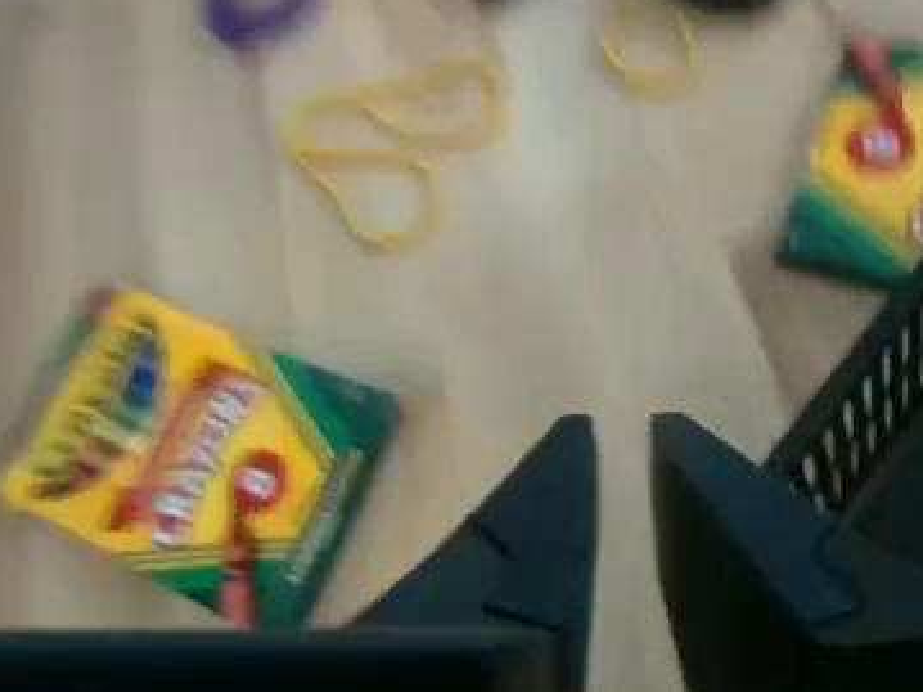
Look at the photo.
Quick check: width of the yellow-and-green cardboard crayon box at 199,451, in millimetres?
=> 67 mm.
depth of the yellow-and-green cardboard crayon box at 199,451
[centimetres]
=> 23.5 cm.
